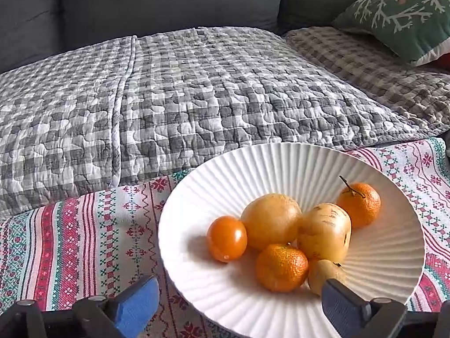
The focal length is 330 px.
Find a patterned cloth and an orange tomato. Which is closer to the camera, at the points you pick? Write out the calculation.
Patterned cloth: pixel (58, 254), depth: about 27.7 cm
Orange tomato: pixel (226, 236), depth: about 24.2 cm
Compare the depths: 24.2 < 27.7
Closer to the camera: orange tomato
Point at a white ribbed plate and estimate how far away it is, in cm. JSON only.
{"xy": [382, 264], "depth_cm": 23.7}
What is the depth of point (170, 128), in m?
0.35
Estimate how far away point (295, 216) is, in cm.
25.1
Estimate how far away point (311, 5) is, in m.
0.73
